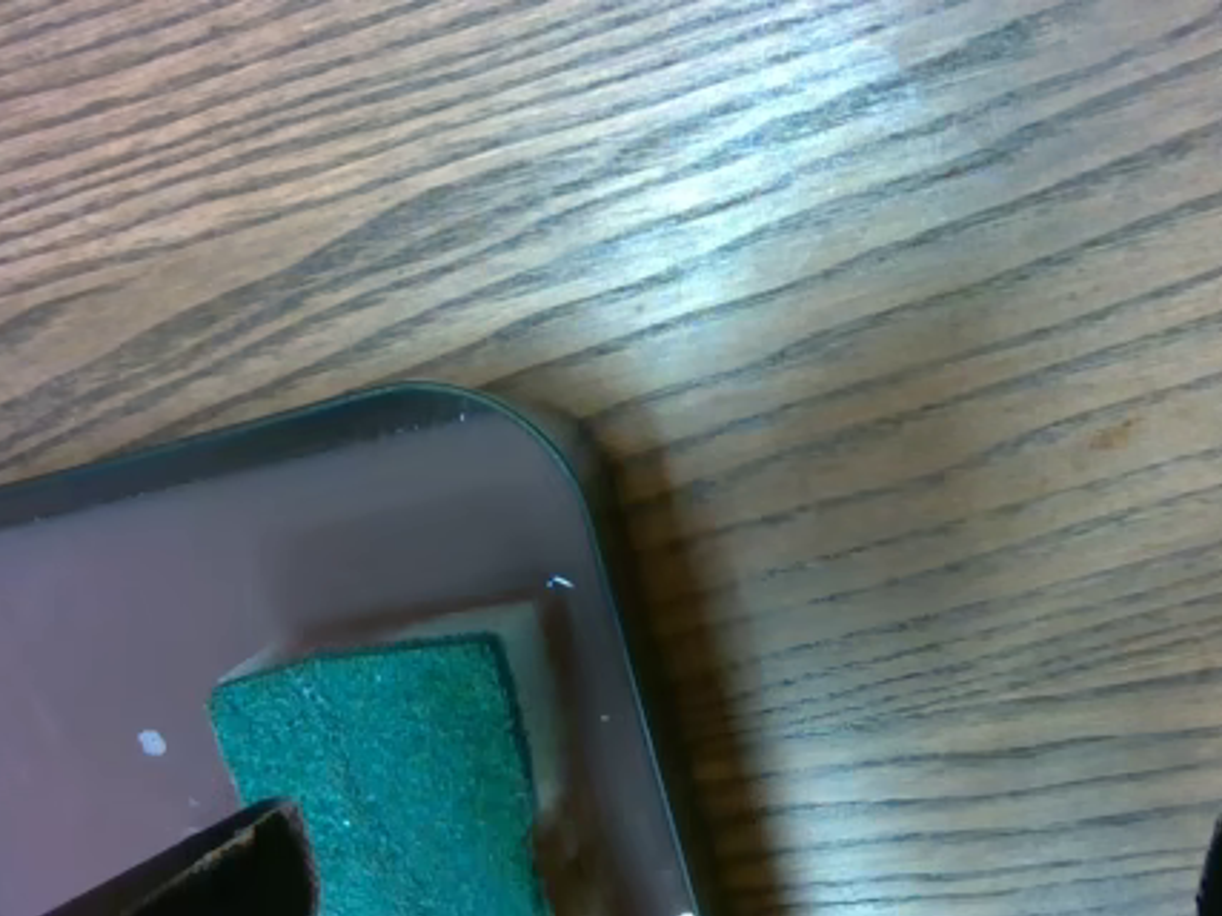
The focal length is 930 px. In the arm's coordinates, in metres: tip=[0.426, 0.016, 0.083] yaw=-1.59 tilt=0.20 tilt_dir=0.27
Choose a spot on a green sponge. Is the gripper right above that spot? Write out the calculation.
Green sponge: pixel (370, 734)
Going straight down, the gripper lands at: (780, 584)
Error right in the picture: about -0.069 m
Error up in the picture: about -0.019 m
Picture right, in the arm's axes = (cos(yaw), sin(yaw)) = (cos(-1.59), sin(-1.59)) = (-0.019, -1.000)
Picture up, in the arm's axes = (-sin(yaw), cos(yaw)) = (1.000, -0.019)
Move = error right * picture right + error up * picture up = -0.069 * (-0.019, -1.000) + (-0.019) * (1.000, -0.019) = (-0.018, 0.069) m
New position = tip + move = (0.426, 0.016) + (-0.018, 0.069) = (0.408, 0.085) m
Length of the move = sqrt((-0.018)^2 + 0.069^2) = 0.071 m
Lined up (within 0.02 m)? 0.071 >= 0.02, so no
